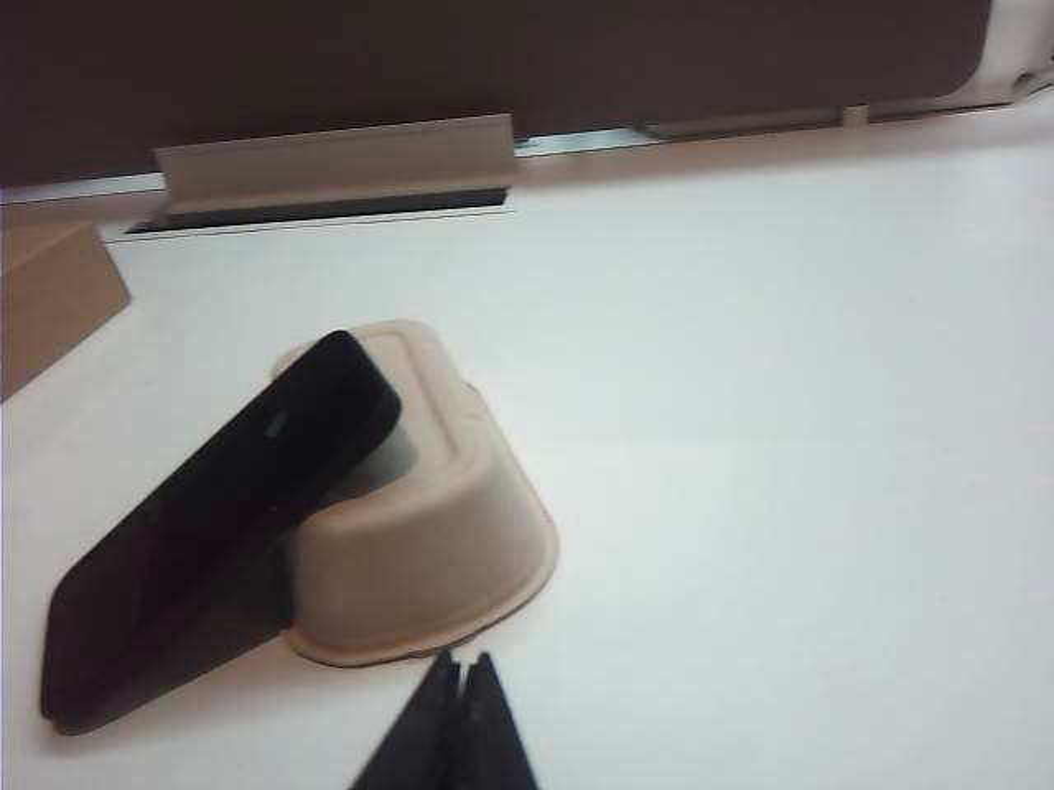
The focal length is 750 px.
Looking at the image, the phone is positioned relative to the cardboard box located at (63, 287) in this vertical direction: down.
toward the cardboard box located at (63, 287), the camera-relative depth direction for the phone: farther
